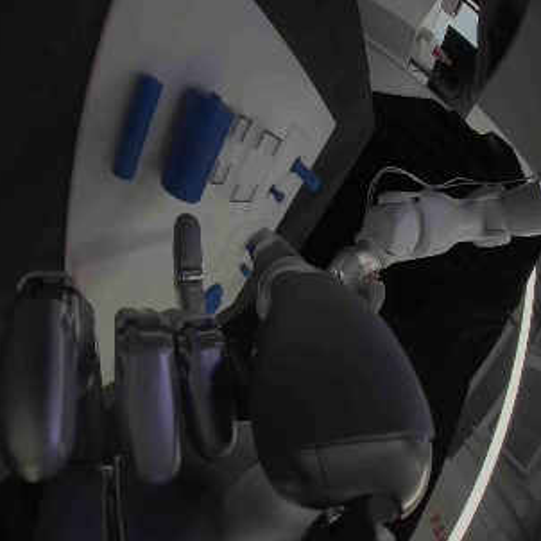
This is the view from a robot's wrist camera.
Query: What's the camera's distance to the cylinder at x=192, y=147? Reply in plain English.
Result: The distance between the lens and the cylinder at x=192, y=147 is 0.139 m.
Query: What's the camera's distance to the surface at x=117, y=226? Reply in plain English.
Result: The distance between the lens and the surface at x=117, y=226 is 0.146 m.
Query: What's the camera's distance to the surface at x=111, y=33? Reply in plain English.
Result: The distance between the lens and the surface at x=111, y=33 is 0.075 m.
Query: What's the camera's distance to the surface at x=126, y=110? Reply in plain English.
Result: The distance between the lens and the surface at x=126, y=110 is 0.106 m.
